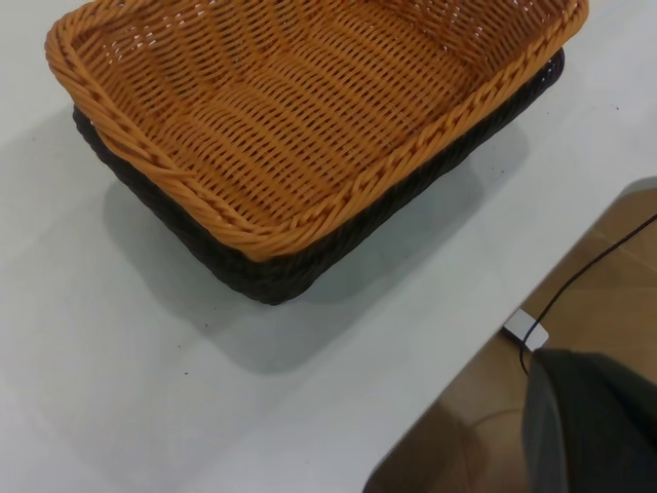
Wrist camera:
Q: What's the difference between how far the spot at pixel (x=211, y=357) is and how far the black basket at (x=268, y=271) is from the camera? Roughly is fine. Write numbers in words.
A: Eight centimetres.
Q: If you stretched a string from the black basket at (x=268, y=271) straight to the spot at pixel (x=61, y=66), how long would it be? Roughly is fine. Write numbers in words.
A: Sixteen centimetres.
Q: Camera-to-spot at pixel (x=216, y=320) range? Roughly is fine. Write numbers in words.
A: Forty-five centimetres.
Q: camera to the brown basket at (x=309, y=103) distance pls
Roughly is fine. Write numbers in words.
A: Forty-seven centimetres.
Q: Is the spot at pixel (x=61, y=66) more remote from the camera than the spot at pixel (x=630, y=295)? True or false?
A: False.
